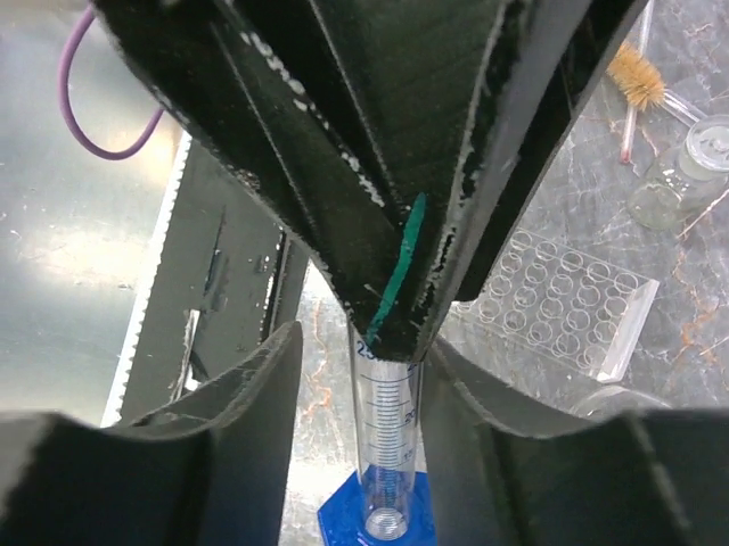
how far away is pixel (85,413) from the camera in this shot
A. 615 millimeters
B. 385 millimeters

B

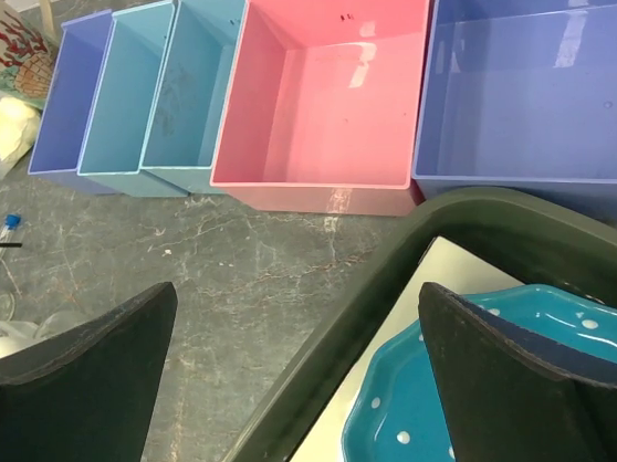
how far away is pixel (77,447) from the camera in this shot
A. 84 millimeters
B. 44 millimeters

A

